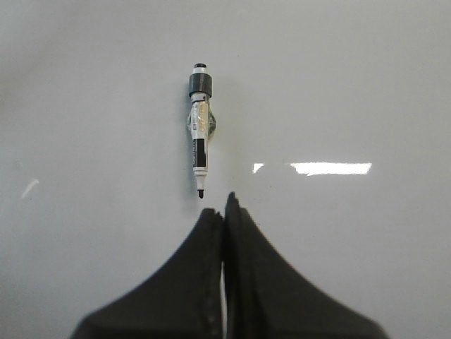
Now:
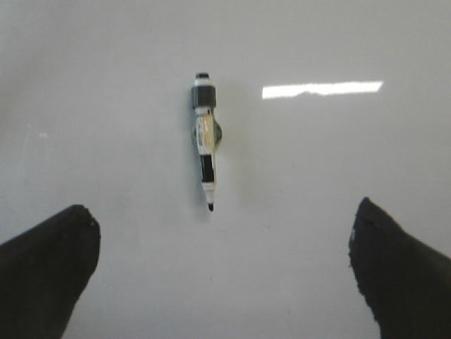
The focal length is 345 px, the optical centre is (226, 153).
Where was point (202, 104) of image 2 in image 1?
[198, 91]
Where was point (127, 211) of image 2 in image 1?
[114, 201]
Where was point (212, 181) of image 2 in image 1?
[204, 166]
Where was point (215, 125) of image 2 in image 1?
[210, 114]
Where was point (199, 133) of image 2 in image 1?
[194, 117]
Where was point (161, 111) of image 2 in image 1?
[158, 103]
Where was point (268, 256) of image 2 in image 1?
hidden
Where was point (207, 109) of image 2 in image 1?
[203, 95]
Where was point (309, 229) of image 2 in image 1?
[300, 226]
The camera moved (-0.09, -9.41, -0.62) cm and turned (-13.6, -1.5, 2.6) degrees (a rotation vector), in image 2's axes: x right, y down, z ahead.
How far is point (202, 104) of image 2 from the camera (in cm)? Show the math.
Same point in image 1: (198, 91)
Lens distortion: small
Corrected for the turn = (198, 91) rotated by (13.6, 1.5, -2.6) degrees = (200, 2)
Shift in y = 2 − 104 = -102 px
Pixels from centre = 2 − 153 = -151 px
Depth = (focal length × move down − pixels from centre × move ahead) / shift = (345 × (-9.41) − (-151) × (-0.62)) / (-102) = (-3246.45 − 93.62) / (-102) = -3340.07 / (-102) = 32.7 cm
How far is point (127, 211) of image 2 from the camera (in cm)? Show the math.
Same point in image 1: (114, 201)
Lens distortion: small
Corrected for the turn = (114, 201) rotated by (13.6, 1.5, -2.6) degrees = (125, 123)
Shift in y = 123 − 211 = -88 px
Pixels from centre = 123 − 153 = -30 px
Depth = (focal length × move down − pixels from centre × move ahead) / shift = (345 × (-9.41) − (-30) × (-0.62)) / (-88) = (-3246.45 − 18.6) / (-88) = -3265.05 / (-88) = 37.1 cm
